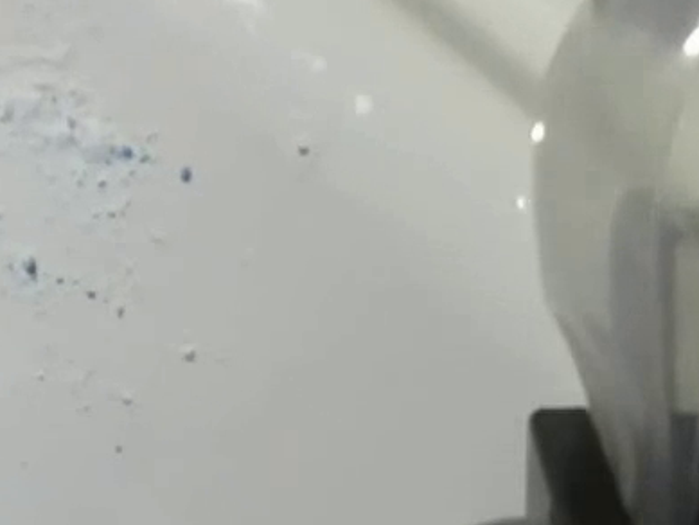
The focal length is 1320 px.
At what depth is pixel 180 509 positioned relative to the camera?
0.201m

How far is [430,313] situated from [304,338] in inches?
0.76

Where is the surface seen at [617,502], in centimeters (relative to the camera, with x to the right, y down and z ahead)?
(2.9, 2.6, 14.1)

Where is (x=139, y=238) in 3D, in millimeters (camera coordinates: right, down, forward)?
(-32, -3, 200)

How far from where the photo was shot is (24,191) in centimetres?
20.5

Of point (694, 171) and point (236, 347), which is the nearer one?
point (694, 171)

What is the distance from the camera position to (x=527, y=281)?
18.5 cm

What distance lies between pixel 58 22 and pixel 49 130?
1.6 cm

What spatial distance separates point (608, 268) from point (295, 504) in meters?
0.064

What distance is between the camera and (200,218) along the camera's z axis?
197 mm

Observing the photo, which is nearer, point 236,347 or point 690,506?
point 690,506

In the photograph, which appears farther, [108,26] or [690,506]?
[108,26]

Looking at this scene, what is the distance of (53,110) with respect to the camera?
203 millimetres

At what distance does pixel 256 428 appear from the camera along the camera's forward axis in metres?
0.197

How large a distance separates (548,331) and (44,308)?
0.256 feet

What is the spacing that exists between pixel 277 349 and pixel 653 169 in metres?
0.065

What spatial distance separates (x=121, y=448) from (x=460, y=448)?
5.3 centimetres

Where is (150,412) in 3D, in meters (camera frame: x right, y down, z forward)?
(-0.030, 0.023, 0.201)

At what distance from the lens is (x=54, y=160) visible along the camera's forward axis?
0.203 m

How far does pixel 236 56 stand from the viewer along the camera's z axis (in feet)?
0.641

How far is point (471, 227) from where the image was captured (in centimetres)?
18.7
